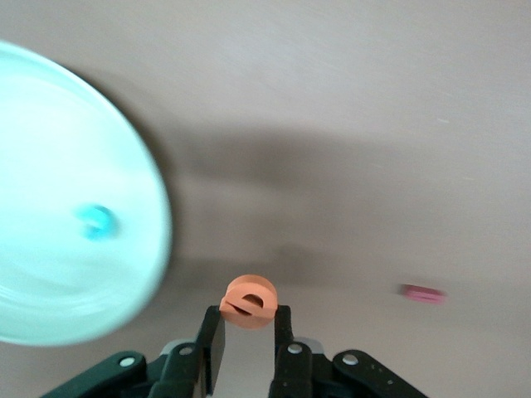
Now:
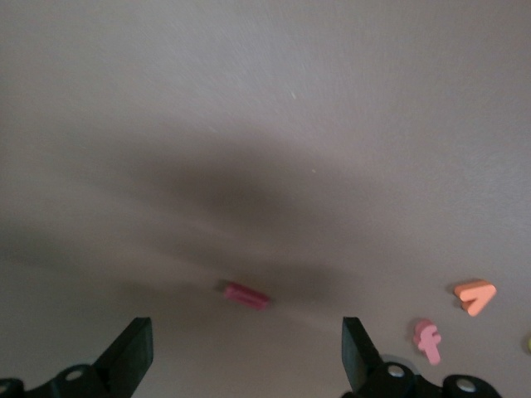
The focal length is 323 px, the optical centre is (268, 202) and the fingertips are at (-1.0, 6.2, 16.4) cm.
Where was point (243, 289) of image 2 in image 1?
[422, 290]
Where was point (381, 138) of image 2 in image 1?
out of view
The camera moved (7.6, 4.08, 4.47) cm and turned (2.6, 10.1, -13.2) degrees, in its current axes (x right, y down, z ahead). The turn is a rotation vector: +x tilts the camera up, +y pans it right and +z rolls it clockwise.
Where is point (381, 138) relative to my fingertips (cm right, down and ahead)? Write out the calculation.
Match in image 1: out of view, so can't triangulate
Depth by eye ~ 19.0 cm
Right of the camera = (x - centre x) * depth / focal length = (381 - 268) * 19.0 / 323 = 6.6 cm
Down from the camera = (y - centre y) * depth / focal length = (138 - 202) * 19.0 / 323 = -3.8 cm
From the fingertips = (right, down, depth) - fingertips = (6.6, -3.8, 19.0) - (-1.0, 6.2, 16.4) = (7.6, -10.0, 2.6) cm
Between the fingers? no
